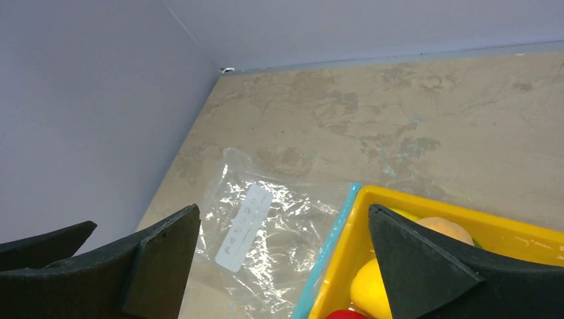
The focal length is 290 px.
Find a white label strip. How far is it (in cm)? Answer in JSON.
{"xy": [245, 222], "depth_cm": 54.5}
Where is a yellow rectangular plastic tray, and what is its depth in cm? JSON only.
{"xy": [515, 239], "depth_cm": 31.6}
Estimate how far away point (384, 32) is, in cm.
56.8
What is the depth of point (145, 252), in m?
0.09
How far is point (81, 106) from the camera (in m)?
0.59
